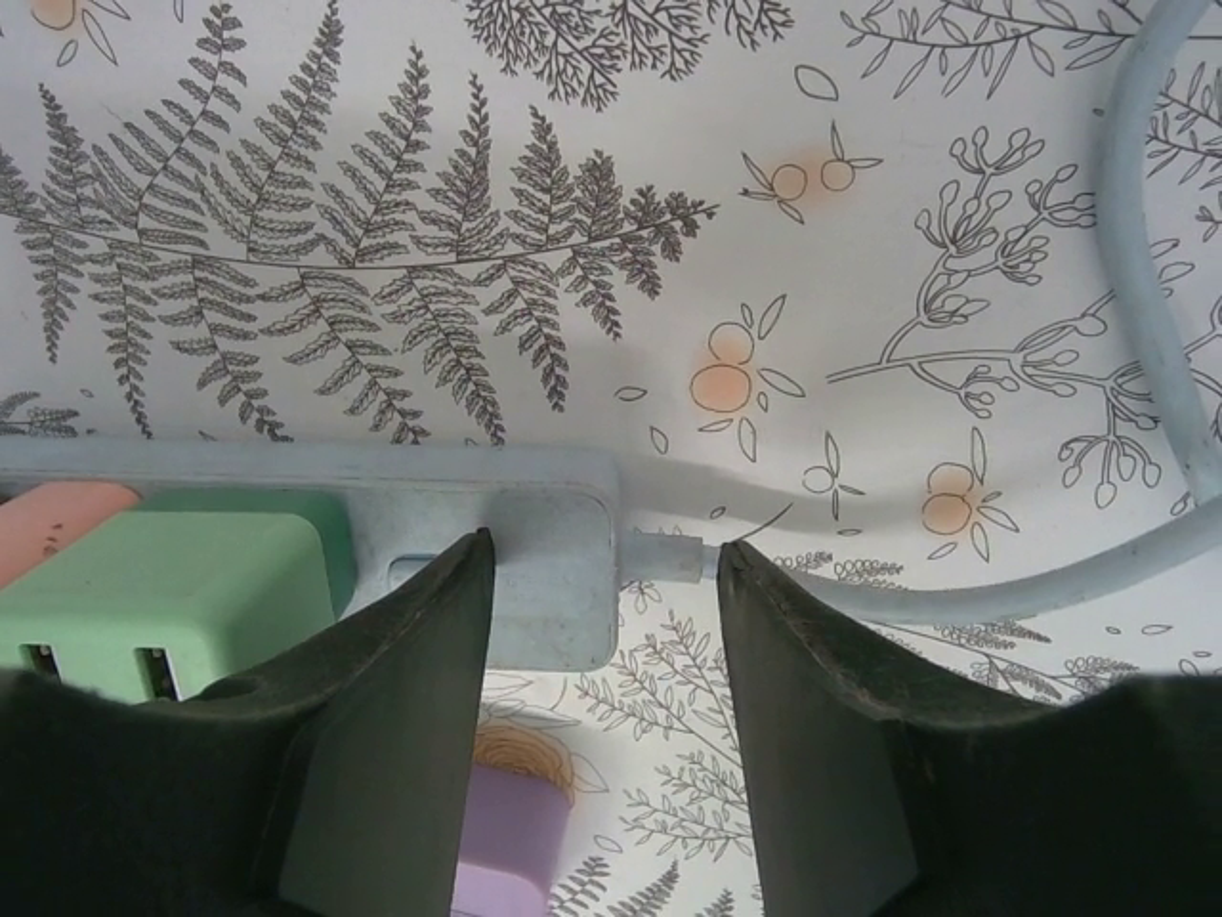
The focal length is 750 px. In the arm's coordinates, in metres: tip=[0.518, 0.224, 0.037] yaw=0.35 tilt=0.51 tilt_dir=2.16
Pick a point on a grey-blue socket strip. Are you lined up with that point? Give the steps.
Grey-blue socket strip: pixel (554, 554)
Where the gripper would land: (607, 546)
Gap right in the picture ≈ -0.011 m
Gap up in the picture ≈ -0.002 m
Picture right, in the arm's axes = (cos(yaw), sin(yaw)) = (cos(0.35), sin(0.35)) = (0.939, 0.343)
Picture up, in the arm's axes = (-sin(yaw), cos(yaw)) = (-0.343, 0.939)
Move = gap right × picture right + gap up × picture up = -0.011 × (0.939, 0.343) + (-0.002) × (-0.343, 0.939) = (-0.010, -0.006) m
New position = tip + move = (0.518, 0.224) + (-0.010, -0.006) = (0.508, 0.218) m
Distance to move = √((-0.010)² + (-0.006)²) = 0.012 m
Lined up (within 0.02 m)? 0.012 < 0.02, so yes
